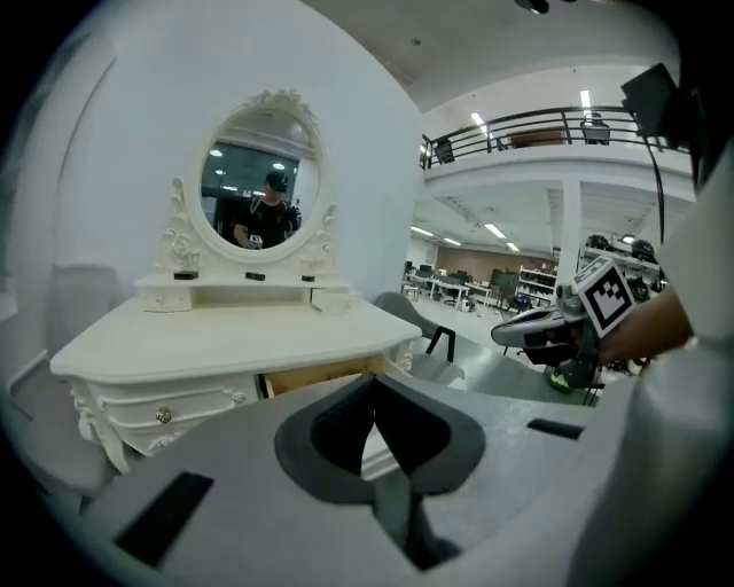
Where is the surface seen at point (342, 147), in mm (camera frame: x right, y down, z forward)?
(-130, -644, 648)

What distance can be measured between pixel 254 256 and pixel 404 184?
87.2 centimetres

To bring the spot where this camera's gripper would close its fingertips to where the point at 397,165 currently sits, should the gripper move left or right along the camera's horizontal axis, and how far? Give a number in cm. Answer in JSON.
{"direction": "right", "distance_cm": 14.1}

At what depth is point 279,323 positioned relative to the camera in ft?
1.457

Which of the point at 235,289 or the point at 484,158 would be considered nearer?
the point at 235,289

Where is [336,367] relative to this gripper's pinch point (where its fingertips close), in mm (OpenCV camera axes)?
(-106, 170, 354)

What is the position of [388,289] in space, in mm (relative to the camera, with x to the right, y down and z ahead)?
(103, 0, 1028)

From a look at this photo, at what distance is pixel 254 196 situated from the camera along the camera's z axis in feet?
1.720

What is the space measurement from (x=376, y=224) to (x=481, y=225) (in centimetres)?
482.7

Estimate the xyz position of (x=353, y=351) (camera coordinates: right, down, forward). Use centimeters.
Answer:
(-4.0, 14.4, 38.7)

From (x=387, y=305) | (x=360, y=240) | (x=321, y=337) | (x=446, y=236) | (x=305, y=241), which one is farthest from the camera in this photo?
(x=446, y=236)

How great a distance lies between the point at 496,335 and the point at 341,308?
0.457m

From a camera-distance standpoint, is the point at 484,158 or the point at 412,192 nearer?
the point at 412,192

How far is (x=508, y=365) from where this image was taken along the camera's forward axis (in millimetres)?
1698

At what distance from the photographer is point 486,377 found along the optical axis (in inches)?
57.20

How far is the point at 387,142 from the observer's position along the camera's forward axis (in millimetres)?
773

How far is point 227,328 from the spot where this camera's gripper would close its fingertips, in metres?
0.444

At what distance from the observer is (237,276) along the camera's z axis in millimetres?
501

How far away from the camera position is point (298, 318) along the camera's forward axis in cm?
50.4

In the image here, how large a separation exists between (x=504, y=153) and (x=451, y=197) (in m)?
1.817

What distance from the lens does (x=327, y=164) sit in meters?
0.621

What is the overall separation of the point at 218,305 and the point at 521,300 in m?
3.168

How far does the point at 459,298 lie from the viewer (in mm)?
5448

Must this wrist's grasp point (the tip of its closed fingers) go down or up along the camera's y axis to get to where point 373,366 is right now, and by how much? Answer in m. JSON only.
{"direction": "down", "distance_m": 0.181}

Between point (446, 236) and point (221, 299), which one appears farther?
point (446, 236)

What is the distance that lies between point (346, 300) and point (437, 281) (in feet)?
17.705

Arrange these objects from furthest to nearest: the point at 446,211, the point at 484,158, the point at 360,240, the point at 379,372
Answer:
the point at 446,211 > the point at 484,158 > the point at 360,240 > the point at 379,372
